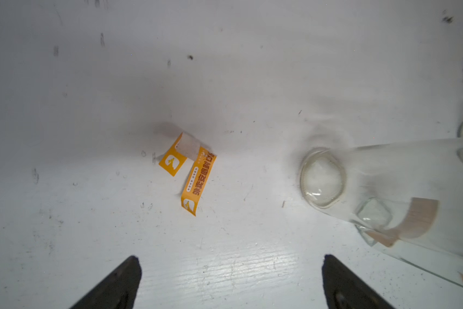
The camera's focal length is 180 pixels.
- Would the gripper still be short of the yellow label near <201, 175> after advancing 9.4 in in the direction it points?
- No
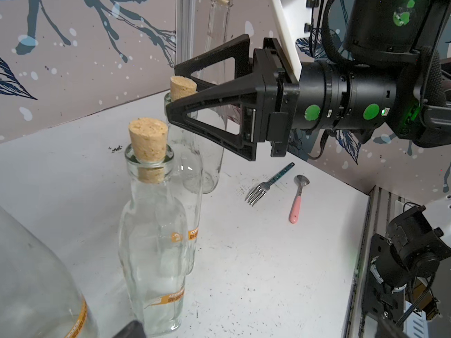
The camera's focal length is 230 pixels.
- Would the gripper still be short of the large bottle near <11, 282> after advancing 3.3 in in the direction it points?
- No
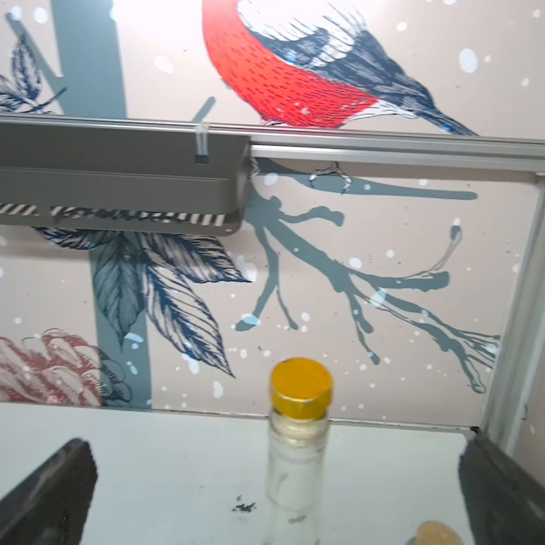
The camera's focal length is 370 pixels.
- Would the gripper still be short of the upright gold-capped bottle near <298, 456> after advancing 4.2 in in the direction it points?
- No
